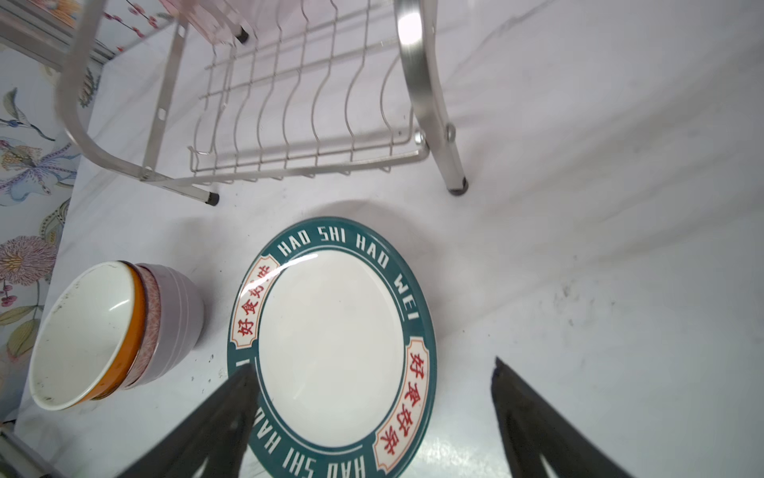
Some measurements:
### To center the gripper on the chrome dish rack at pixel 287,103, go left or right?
left

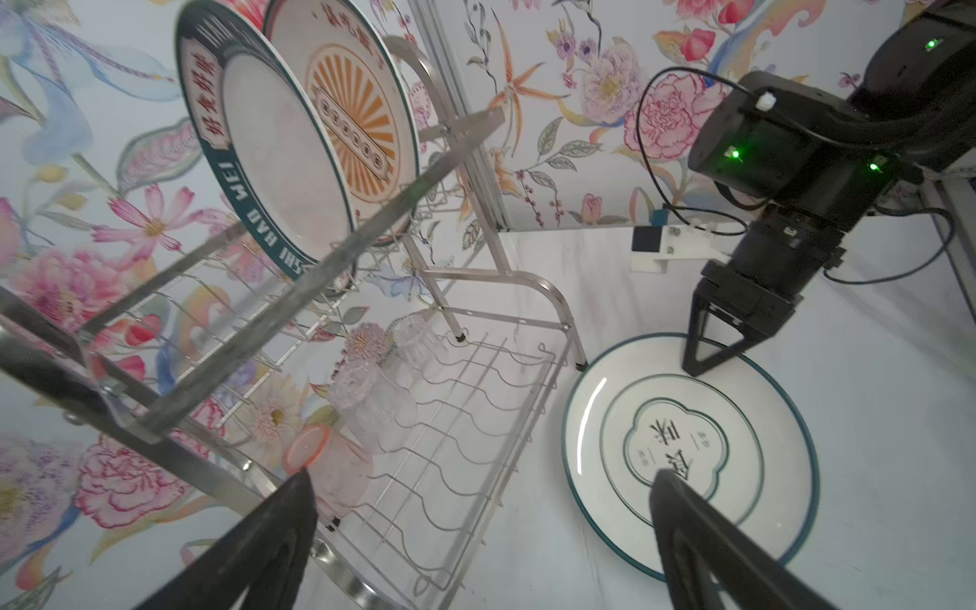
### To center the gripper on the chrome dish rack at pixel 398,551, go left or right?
left

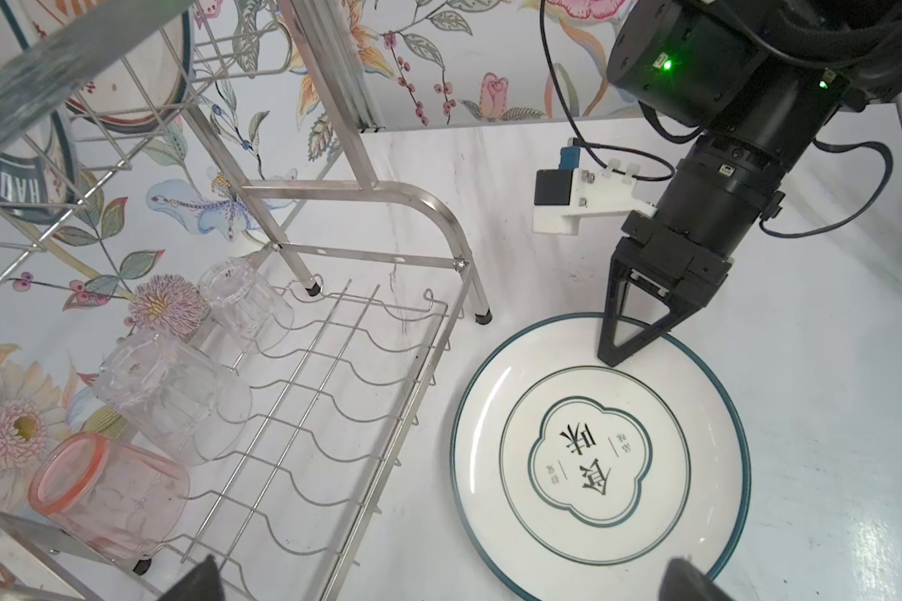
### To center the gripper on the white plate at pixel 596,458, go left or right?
right

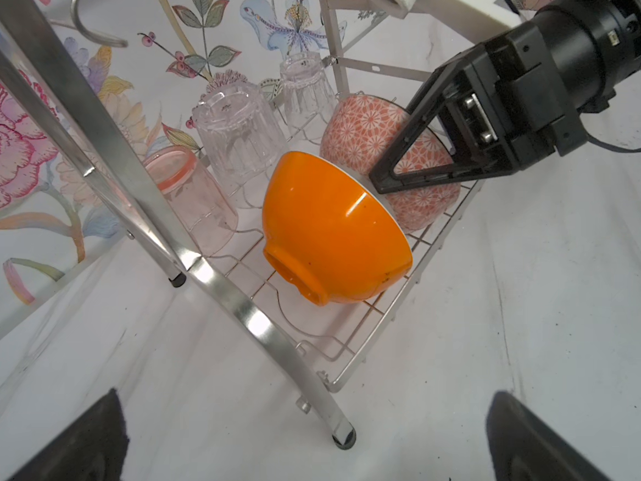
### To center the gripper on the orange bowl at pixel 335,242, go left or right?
right

